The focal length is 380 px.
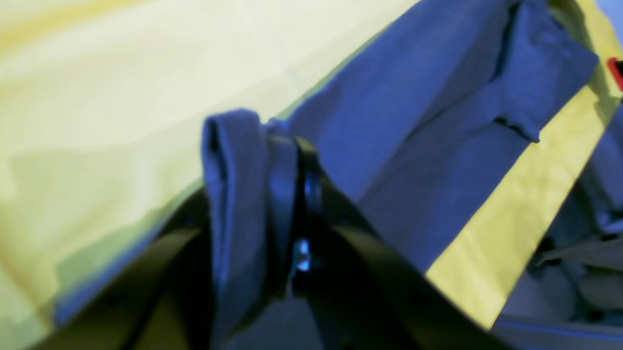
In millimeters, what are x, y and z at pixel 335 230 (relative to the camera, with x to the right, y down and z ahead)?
(5, 12, 86)

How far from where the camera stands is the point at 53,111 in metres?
0.21

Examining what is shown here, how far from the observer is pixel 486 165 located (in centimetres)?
41.2

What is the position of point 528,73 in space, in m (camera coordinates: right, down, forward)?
(0.246, -0.116, 0.472)

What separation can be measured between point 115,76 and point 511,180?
405 mm

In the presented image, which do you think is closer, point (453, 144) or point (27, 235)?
point (27, 235)

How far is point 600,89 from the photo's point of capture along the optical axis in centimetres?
64.7

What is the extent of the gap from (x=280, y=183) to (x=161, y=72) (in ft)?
0.60

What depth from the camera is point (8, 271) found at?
0.18 meters

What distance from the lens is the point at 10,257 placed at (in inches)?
7.27

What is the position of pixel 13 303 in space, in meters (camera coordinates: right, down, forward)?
(-0.156, 0.068, 0.182)

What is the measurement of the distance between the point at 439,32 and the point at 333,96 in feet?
0.46

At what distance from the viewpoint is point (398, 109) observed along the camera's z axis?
1.043 ft

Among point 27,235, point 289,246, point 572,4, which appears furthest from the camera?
point 572,4

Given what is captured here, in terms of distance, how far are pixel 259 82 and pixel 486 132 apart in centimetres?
25.9

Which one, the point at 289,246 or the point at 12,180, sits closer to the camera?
the point at 289,246

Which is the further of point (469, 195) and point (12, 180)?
point (469, 195)

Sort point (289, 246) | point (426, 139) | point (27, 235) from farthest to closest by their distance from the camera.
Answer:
point (426, 139)
point (27, 235)
point (289, 246)

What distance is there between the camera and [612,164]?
152.2cm

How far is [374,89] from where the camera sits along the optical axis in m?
0.32

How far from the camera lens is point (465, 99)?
0.41 meters

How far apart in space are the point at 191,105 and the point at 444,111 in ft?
0.82

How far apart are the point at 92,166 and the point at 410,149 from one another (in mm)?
255
